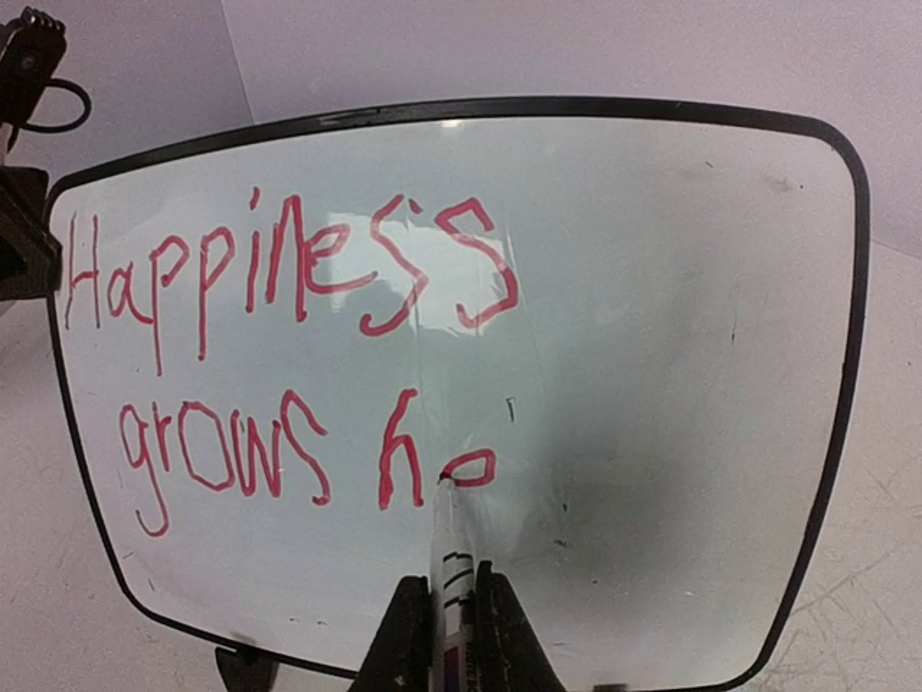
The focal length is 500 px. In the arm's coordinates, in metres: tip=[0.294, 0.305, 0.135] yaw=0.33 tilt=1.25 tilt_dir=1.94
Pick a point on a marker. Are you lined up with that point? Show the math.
Marker: at (450, 564)
Spot straight below the gripper: (486, 675)
Error right in the image ≈ -0.002 m
Error up in the image ≈ 0.005 m
Image right, in the arm's axes = (cos(yaw), sin(yaw)) = (cos(0.33), sin(0.33)) = (0.946, 0.324)
Image up, in the arm's axes = (-sin(yaw), cos(yaw)) = (-0.324, 0.946)
Move = error right × image right + error up × image up = -0.002 × (0.946, 0.324) + 0.005 × (-0.324, 0.946) = (-0.004, 0.004) m
Goal = tip + move = (0.294, 0.305) + (-0.004, 0.004) = (0.290, 0.309) m
Distance to move = √((-0.004)² + 0.004²) = 0.006 m
Lined up (within 0.02 m)? 0.006 < 0.02, so yes
